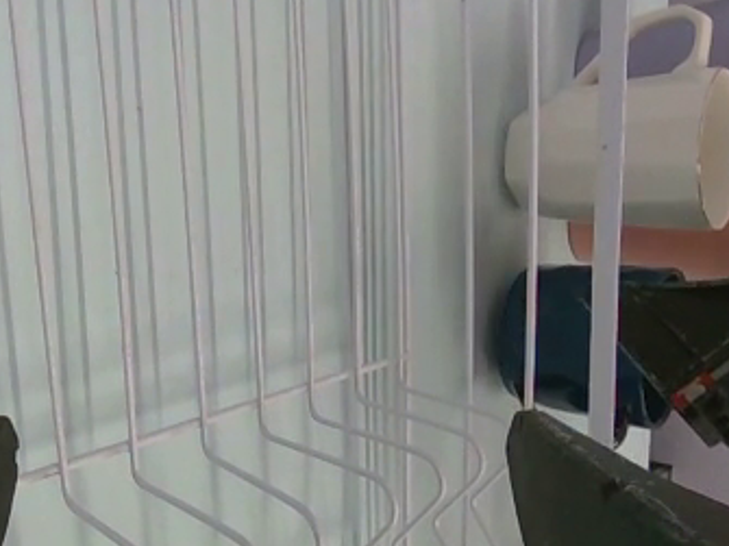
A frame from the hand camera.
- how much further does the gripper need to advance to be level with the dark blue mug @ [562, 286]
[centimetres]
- 24.1 centimetres.
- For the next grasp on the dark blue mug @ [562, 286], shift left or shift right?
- Right.
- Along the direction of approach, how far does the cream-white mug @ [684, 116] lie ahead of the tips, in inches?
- 10.4 inches.
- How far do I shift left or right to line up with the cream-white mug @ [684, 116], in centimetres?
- Right 20.7 centimetres.
